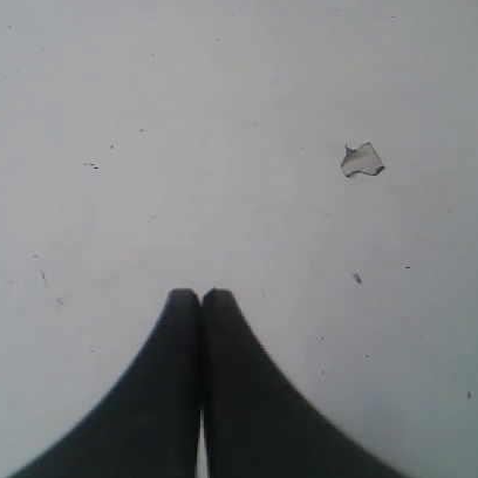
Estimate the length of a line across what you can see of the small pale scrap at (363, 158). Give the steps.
Physical size ≈ 1.9 cm
Endpoints: (342, 160), (379, 158)
Size in the image = √((379 - 342)² + (160 - 158)²) = 37 px
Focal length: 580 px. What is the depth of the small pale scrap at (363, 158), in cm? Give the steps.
Depth = focal length × physical size / size in the image = 580 × 1.9 / 37 = 29.8 cm
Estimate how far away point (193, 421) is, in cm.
7.6
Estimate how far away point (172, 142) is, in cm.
31.4
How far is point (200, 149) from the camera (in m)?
0.309
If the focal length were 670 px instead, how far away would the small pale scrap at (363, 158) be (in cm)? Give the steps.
Depth = focal length × physical size / size in the image = 670 × 1.9 / 37 = 34.4 cm
